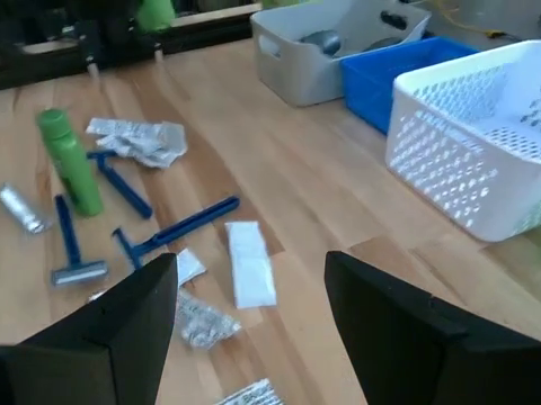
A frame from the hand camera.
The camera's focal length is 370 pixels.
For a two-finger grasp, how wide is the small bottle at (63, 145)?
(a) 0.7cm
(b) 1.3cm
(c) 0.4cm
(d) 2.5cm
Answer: d
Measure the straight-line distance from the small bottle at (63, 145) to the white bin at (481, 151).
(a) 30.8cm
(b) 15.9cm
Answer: a
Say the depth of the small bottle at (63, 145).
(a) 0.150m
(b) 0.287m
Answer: b
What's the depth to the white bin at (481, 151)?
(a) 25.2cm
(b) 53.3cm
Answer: a
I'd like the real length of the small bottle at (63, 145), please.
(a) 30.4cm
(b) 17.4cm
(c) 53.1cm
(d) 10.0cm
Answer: d
